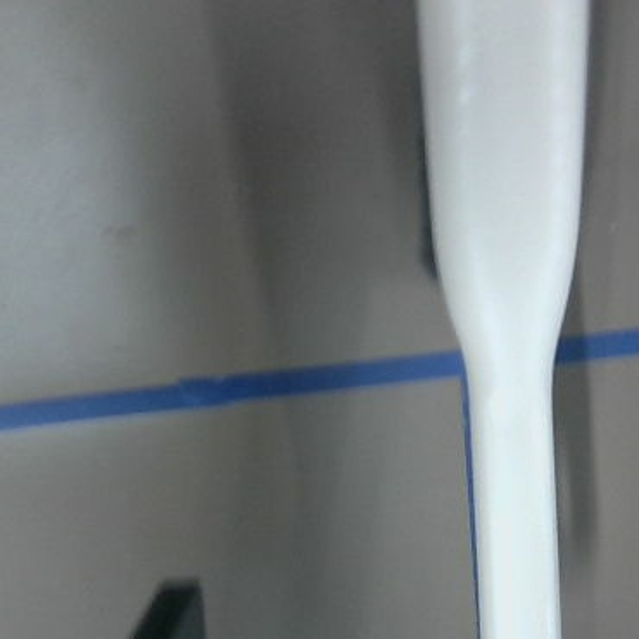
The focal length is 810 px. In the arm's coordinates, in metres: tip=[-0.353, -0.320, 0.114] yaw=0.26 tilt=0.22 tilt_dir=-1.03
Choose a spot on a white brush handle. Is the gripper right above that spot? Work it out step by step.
White brush handle: at (505, 61)
Where the gripper would land: (405, 387)
Error right in the image ≈ 0.019 m
Error up in the image ≈ 0.098 m
Image right, in the arm's axes = (cos(yaw), sin(yaw)) = (cos(0.26), sin(0.26)) = (0.966, 0.257)
Image up, in the arm's axes = (-sin(yaw), cos(yaw)) = (-0.257, 0.966)
Move = error right * image right + error up * image up = 0.019 * (0.966, 0.257) + 0.098 * (-0.257, 0.966) = (-0.007, 0.100) m
Goal = tip + move = (-0.353, -0.320) + (-0.007, 0.100) = (-0.360, -0.220) m
Distance to move = sqrt((-0.007)^2 + 0.100^2) = 0.100 m
Lined up (within 0.02 m)? 0.100 >= 0.02, so no
